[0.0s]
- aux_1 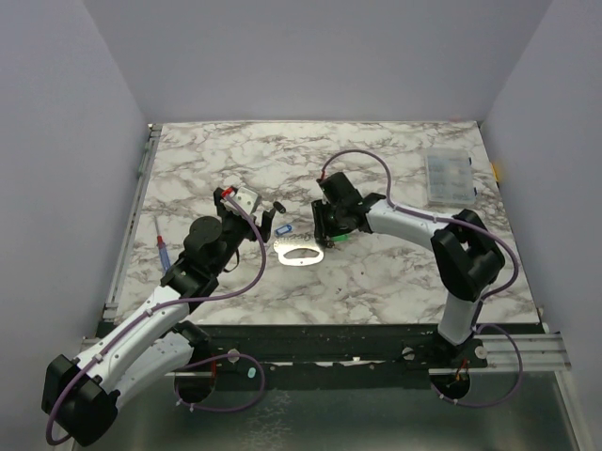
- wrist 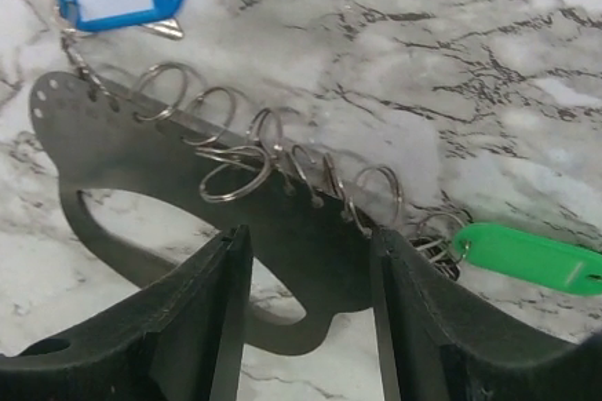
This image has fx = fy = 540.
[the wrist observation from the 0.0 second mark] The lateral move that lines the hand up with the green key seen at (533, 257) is 7.0 centimetres right.
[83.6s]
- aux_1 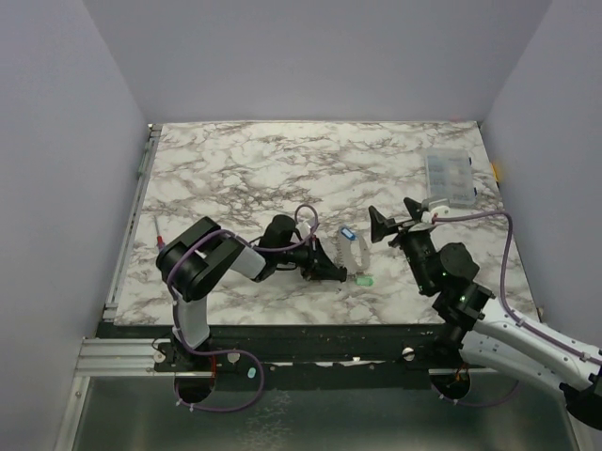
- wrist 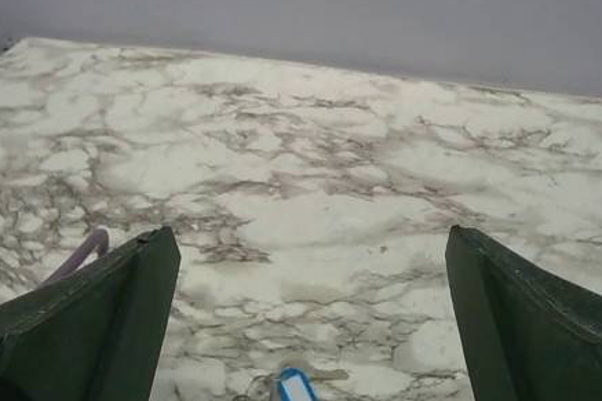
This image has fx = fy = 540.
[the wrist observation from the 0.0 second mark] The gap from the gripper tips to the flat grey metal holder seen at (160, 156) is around 7.6 centimetres.
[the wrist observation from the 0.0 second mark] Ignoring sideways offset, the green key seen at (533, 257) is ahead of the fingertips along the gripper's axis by 0.7 centimetres.
